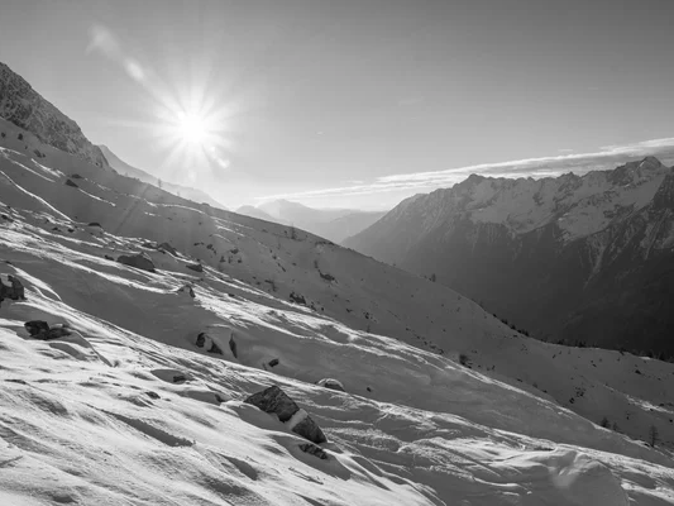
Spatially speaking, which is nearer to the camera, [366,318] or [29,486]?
[29,486]

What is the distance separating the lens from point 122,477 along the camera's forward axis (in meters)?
4.46

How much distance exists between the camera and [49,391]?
6.48m

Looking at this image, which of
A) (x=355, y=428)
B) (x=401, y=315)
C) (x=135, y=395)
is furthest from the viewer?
(x=401, y=315)

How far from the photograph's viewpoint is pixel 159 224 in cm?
4342

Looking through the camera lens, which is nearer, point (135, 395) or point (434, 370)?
point (135, 395)

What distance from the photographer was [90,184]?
4468 centimetres

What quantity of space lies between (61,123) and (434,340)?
243 feet

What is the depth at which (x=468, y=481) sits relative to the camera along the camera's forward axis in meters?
11.1

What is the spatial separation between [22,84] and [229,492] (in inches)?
3473

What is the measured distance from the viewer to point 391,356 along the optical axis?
22.1m

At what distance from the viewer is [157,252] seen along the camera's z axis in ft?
97.4

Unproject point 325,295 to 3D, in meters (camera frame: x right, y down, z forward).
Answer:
(-1.26, 4.82, 45.20)

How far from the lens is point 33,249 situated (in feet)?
60.6

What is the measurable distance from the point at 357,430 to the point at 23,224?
901 inches

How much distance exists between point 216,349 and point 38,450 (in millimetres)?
12338

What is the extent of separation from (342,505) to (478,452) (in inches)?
317

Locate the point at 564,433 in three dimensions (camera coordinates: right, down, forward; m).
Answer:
(11.32, 8.96, 19.73)

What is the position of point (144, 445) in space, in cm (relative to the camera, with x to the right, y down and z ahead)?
(-276, 277, 575)

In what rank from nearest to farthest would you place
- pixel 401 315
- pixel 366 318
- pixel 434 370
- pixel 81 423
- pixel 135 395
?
pixel 81 423, pixel 135 395, pixel 434 370, pixel 366 318, pixel 401 315

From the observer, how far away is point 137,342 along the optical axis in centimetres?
1400

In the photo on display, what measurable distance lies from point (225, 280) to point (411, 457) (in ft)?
74.9

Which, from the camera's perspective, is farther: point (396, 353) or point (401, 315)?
point (401, 315)
